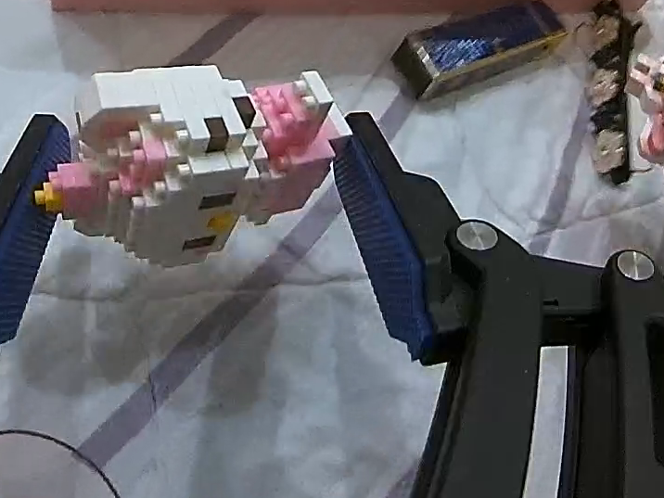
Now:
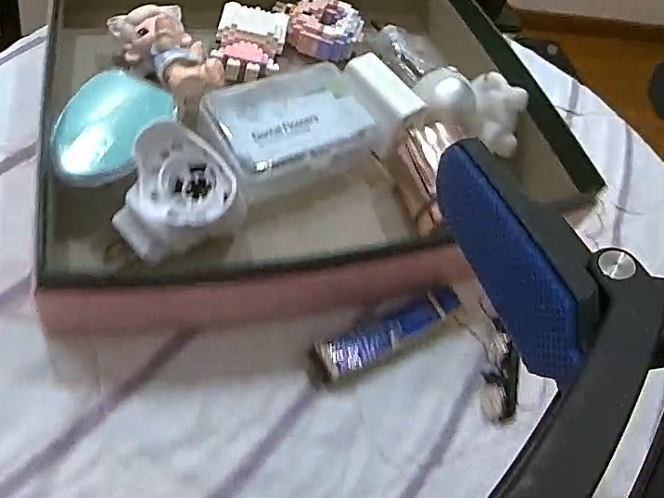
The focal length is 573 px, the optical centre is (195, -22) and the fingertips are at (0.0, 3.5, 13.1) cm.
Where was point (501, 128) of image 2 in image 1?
out of view
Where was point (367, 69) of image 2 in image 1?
out of view
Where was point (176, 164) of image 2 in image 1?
out of view
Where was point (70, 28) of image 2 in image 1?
out of view
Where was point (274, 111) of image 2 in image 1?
out of view
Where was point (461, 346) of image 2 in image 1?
[563, 82]
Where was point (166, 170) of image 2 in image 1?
out of view
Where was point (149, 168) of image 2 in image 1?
out of view
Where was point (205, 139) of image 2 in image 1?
out of view
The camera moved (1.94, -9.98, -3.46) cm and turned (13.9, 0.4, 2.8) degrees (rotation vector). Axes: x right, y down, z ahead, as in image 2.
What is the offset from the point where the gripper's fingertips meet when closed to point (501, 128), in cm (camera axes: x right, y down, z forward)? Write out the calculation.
In image 1: out of view, so can't triangulate
Depth by eye: about 29.3 cm
Right of the camera: about 17.9 cm
Down from the camera: about 8.8 cm
From the fingertips = (right, down, depth) - fingertips = (17.9, 8.8, 29.3) - (0.0, 3.5, 13.1) = (17.9, 5.3, 16.2) cm
If I closed now, would that point be between the fingertips? no
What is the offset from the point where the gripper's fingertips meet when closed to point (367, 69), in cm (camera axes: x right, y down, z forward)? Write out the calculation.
In image 1: out of view, so can't triangulate
Depth by eye: about 31.7 cm
Right of the camera: about 9.9 cm
Down from the camera: about 5.2 cm
From the fingertips = (right, down, depth) - fingertips = (9.9, 5.2, 31.7) - (0.0, 3.5, 13.1) = (9.9, 1.7, 18.6) cm
If I closed now, would that point be between the fingertips? no
